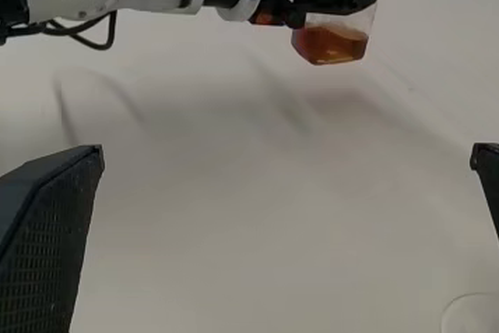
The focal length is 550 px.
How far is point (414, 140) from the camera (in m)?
0.436
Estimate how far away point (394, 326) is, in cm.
27.8
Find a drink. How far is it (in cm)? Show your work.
Location: (334, 44)
Edges: (292, 44), (366, 44)
Size in the image = 366 - 292 = 74 px
Actual size ≈ 5.6 cm
Depth = focal length × actual size / size in the image = 550 × 5.6 / 74 = 41.6 cm
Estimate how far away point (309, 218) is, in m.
0.347
